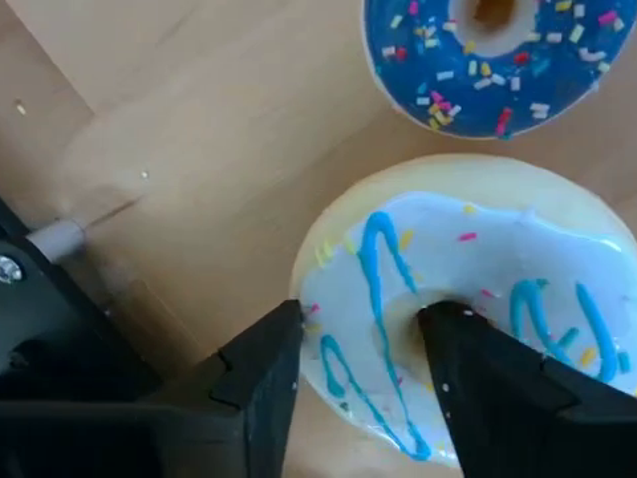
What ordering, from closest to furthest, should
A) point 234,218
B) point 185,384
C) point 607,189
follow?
point 185,384, point 607,189, point 234,218

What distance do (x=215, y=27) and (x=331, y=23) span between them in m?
0.03

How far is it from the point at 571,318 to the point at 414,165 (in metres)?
0.05

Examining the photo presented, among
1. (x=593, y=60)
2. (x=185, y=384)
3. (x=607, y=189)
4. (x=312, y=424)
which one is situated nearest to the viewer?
(x=185, y=384)

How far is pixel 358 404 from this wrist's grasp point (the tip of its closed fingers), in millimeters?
23

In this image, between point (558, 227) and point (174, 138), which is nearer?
point (558, 227)

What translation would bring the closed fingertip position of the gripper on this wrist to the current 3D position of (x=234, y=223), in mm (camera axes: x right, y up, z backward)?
(-35, 25, -29)

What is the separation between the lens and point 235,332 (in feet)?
0.27

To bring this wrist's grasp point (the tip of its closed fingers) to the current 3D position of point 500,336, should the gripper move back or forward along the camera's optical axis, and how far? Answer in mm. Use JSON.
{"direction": "back", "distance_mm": 28}

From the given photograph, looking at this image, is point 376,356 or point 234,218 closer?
point 376,356

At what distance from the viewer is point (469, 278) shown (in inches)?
3.73

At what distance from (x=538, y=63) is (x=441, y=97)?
2.0 centimetres

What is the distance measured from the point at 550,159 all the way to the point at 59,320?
0.516 feet

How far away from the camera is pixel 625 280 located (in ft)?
0.29

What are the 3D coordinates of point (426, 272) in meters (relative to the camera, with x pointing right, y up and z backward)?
(0.024, -0.008, -0.097)

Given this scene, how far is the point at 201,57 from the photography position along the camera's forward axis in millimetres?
117

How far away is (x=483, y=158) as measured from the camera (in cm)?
9.8

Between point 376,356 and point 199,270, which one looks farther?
point 199,270

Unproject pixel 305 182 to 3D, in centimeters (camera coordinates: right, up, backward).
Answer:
(-0.4, 1.7, -12.8)

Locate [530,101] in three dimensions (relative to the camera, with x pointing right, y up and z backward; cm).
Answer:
(4.5, 2.9, -9.2)

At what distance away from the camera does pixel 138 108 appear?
127 millimetres

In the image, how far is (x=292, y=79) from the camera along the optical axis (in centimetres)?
11.5

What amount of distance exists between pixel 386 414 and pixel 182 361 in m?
0.10

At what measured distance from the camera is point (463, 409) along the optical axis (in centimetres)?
8.3

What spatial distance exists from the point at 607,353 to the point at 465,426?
1.46 inches

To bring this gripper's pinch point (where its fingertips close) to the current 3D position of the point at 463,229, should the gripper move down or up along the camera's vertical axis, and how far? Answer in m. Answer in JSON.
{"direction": "up", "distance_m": 0.022}

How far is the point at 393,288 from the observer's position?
10.0 centimetres
